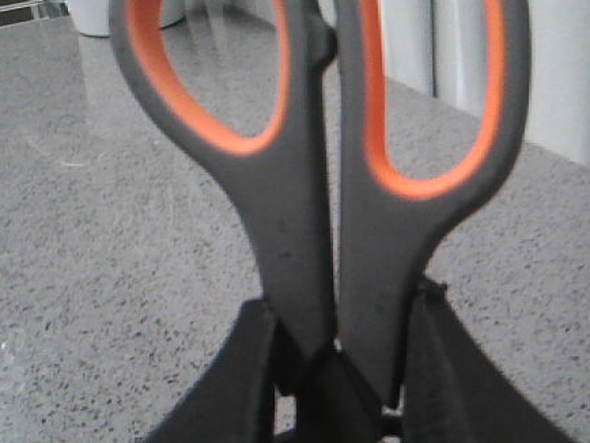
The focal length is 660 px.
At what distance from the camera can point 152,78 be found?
0.116 m

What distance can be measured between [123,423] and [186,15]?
2.371 feet

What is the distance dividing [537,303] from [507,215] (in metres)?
0.085

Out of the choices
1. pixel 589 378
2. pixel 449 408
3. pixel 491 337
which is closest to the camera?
pixel 449 408

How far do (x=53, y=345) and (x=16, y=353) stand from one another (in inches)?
0.65

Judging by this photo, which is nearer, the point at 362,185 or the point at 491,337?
the point at 362,185

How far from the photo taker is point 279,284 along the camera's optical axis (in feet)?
0.358

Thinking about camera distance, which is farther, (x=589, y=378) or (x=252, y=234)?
(x=589, y=378)

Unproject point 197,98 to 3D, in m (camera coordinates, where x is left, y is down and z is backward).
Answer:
(0.091, -0.116, -0.627)

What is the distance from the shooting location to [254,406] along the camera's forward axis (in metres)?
0.082

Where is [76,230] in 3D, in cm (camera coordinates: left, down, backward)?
(13.7, 0.5, -43.7)

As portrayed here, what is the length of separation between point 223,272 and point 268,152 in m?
0.279

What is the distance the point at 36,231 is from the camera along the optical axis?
44.0 centimetres

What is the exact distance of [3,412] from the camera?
30.7 centimetres

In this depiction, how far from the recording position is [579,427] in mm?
266

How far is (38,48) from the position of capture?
0.829 metres

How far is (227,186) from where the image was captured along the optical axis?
111 mm
